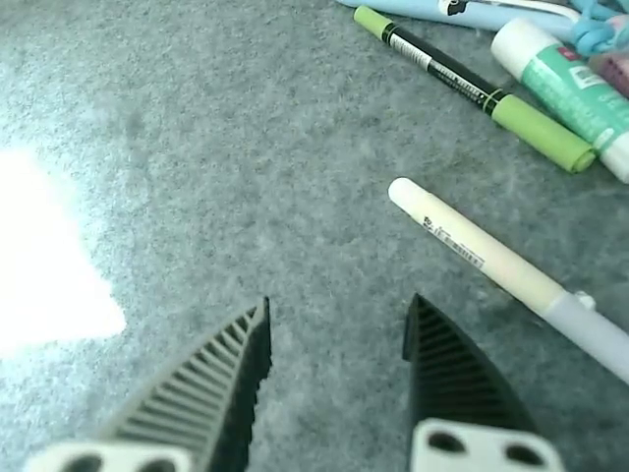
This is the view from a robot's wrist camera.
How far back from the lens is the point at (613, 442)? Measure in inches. 5.0 in
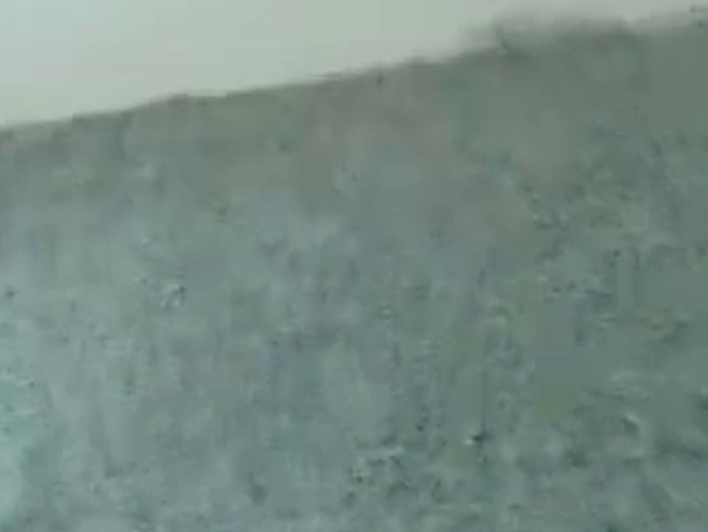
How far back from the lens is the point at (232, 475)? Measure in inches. 11.9 in
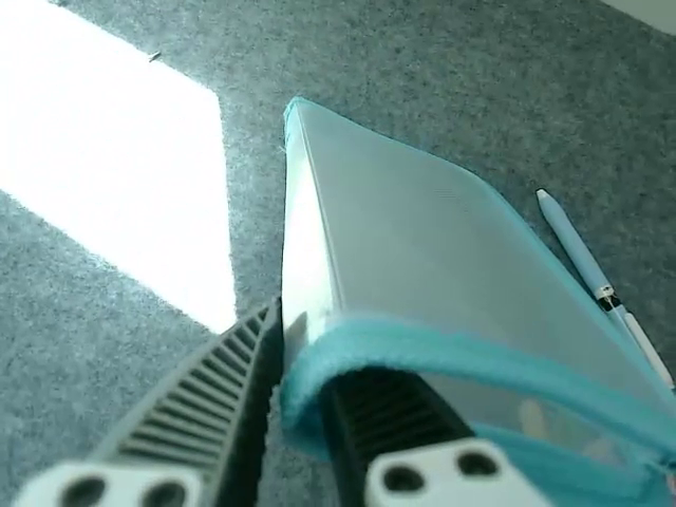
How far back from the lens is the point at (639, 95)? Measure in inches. 12.1 in
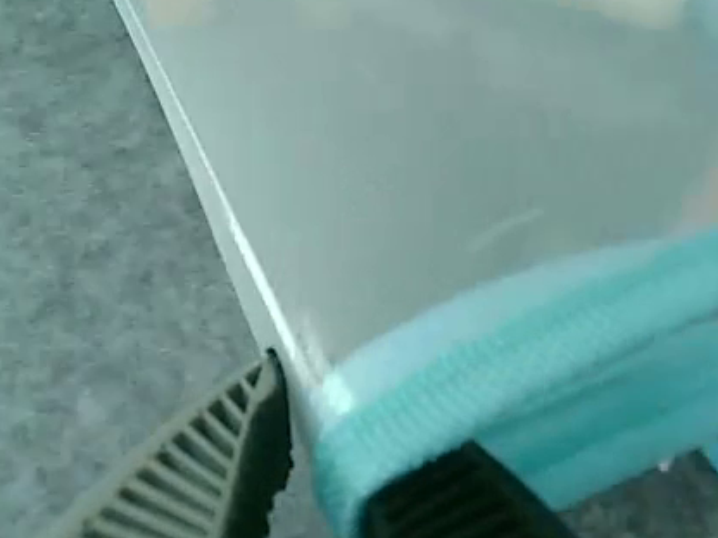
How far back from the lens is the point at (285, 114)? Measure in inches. 7.0 in
